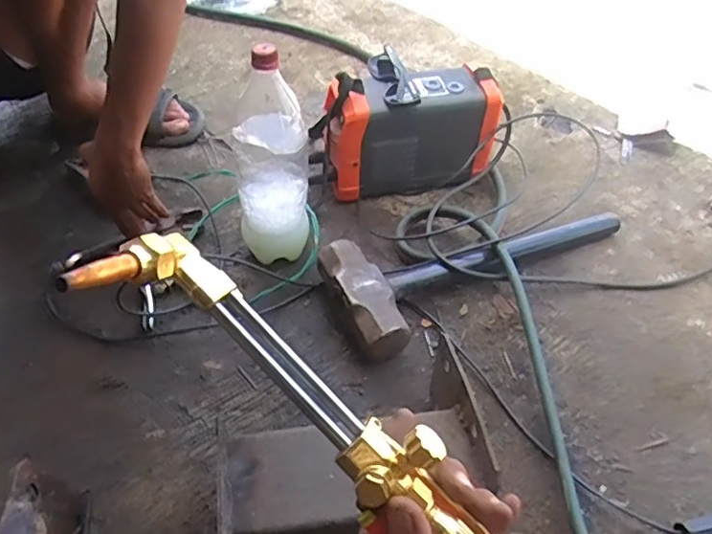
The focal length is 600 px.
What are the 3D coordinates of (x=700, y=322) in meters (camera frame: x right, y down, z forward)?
(0.444, 0.071, 0.777)

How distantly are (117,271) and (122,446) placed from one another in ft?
1.406

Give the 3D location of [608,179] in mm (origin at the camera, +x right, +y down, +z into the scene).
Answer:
(411, -143, 979)

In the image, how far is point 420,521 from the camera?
0.307m

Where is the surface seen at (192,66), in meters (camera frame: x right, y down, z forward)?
(-0.312, -0.383, 1.134)

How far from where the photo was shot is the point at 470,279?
812mm

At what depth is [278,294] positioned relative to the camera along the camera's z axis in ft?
2.590

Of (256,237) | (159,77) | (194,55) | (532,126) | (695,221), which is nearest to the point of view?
(159,77)

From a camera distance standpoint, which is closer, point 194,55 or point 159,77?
point 159,77

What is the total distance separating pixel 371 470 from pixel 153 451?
0.410m

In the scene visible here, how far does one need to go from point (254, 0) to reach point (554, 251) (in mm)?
872

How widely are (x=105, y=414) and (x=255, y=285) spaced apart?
0.813ft

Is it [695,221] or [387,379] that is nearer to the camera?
[387,379]

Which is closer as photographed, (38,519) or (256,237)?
(38,519)

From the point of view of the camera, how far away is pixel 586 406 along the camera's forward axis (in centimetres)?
69.1

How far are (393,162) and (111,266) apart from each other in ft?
2.068

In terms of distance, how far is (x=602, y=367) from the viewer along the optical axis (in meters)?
0.723

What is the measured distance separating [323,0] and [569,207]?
0.745 metres

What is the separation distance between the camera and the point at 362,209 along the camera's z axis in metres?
0.902

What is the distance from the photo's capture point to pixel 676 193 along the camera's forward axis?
966 mm

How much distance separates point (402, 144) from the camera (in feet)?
2.788

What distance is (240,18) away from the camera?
1.222m

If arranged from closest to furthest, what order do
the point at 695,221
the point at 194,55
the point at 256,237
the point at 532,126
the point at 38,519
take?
the point at 38,519, the point at 256,237, the point at 695,221, the point at 532,126, the point at 194,55
